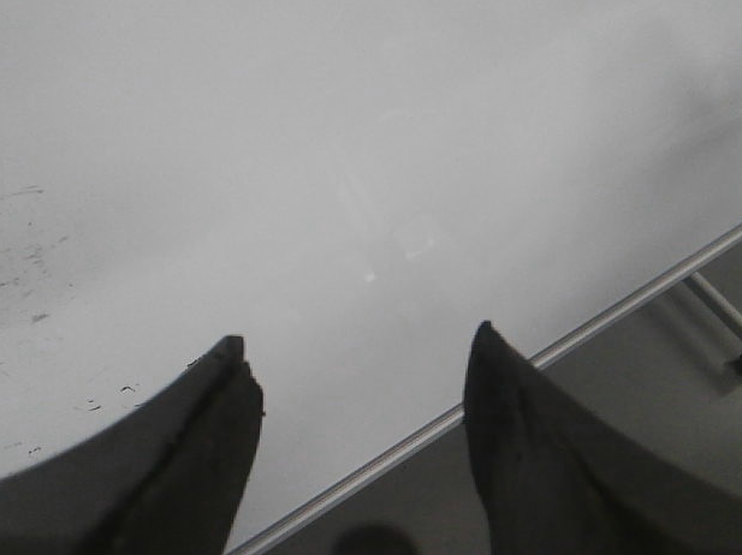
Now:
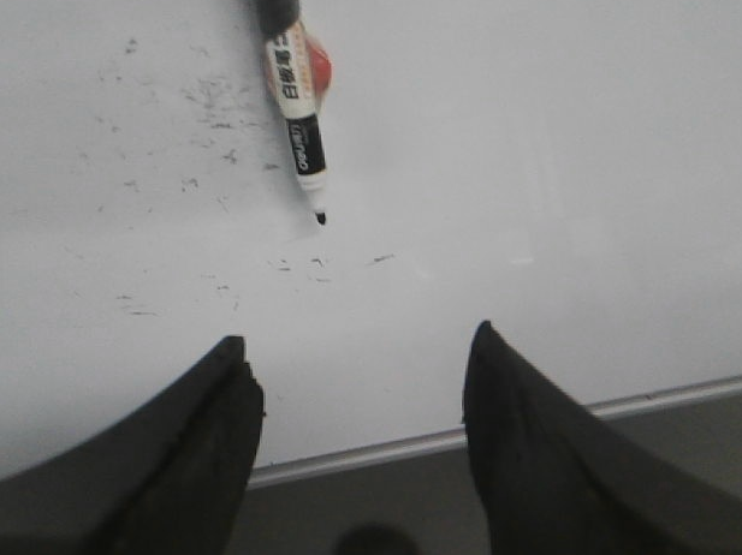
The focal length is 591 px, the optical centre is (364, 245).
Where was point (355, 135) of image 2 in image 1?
[119, 262]
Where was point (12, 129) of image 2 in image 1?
out of view
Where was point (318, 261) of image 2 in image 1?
[126, 388]
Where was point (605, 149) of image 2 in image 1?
[359, 203]
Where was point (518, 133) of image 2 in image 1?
[278, 213]
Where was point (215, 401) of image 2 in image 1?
on the gripper
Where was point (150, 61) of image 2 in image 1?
out of view
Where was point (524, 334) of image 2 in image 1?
[354, 380]
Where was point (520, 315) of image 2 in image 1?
[343, 365]
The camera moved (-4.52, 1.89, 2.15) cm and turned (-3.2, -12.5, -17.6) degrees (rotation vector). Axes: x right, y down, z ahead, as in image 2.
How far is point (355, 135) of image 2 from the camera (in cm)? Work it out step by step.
Same point in image 1: (119, 262)
Lens distortion: small
Corrected for the turn = (119, 262) rotated by (3.2, 12.5, 17.6) degrees = (268, 178)
Parallax in x = 268 - 355 = -87 px
Pixels from centre = 268 - 364 = -96 px
Depth = (focal length · move right - pixels from centre · move ahead) / parallax = (591 · (-4.52) - (-96) · 2.15) / (-87) = (-2671.32 - (-206.4)) / (-87) = -2464.92 / (-87) = 28.3 cm
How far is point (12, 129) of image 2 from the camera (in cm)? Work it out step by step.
Same point in image 1: out of view, so can't triangulate
Estimated depth ≈ 27.0 cm
